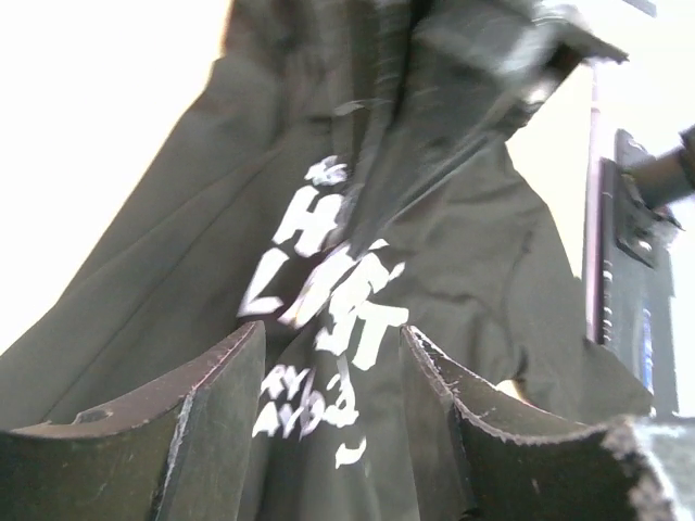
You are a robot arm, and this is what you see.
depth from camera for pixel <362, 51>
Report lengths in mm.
112 millimetres
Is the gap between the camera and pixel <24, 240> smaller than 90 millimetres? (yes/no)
No
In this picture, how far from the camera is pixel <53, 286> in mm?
198 millimetres
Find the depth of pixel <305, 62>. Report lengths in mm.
287 millimetres
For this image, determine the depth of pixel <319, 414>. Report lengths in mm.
228 millimetres
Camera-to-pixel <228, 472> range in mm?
101 millimetres
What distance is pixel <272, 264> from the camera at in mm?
256 millimetres
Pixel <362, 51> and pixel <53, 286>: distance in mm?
181 millimetres
